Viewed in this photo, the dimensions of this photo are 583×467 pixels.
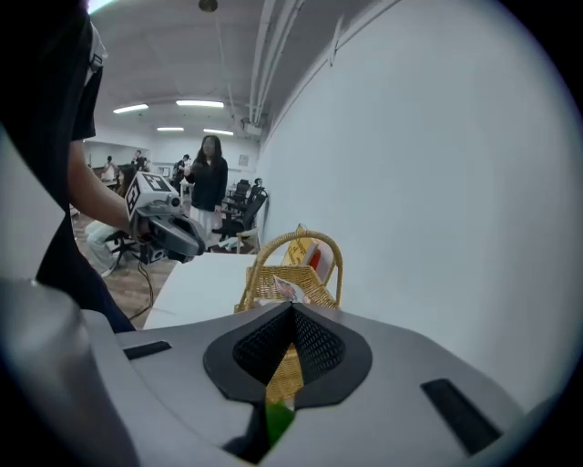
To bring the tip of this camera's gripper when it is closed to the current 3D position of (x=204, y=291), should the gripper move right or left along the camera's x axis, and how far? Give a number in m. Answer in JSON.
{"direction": "left", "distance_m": 0.307}

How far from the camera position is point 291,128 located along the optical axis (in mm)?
1224

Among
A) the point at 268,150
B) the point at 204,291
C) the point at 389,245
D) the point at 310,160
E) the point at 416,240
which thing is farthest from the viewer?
the point at 268,150

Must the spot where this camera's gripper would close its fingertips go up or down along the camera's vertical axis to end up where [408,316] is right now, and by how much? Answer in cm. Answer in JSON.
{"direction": "down", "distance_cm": 11.1}

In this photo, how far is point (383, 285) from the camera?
282 mm

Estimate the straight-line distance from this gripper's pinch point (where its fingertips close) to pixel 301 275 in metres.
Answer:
0.208

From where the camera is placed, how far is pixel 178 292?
1.254ft

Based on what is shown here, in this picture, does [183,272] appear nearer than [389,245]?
No

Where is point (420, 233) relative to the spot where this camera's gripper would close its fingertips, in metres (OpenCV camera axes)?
(0.257, -0.055, 0.103)

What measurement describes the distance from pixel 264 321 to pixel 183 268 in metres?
0.618

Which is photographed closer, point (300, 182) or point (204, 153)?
point (300, 182)

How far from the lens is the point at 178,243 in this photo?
0.564 ft

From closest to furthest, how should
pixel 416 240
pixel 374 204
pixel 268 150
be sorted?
pixel 416 240
pixel 374 204
pixel 268 150

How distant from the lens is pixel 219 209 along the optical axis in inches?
61.53

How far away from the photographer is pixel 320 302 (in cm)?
24.0

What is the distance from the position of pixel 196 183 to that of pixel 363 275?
5.824 ft

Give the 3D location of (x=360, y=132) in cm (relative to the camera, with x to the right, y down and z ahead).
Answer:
(22.9, -34.2, 37.0)

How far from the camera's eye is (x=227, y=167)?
4.769ft

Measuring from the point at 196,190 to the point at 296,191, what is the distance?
1251 mm

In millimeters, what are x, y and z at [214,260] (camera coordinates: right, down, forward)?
(-372, 123, 604)

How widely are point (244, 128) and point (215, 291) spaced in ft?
17.664

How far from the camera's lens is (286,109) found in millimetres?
1536

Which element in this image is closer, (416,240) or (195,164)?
(416,240)

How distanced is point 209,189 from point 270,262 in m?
1.261

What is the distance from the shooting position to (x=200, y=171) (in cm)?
128.2

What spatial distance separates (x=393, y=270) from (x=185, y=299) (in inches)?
24.00

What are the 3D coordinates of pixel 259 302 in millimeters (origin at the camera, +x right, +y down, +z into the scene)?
(-47, 97, 183)
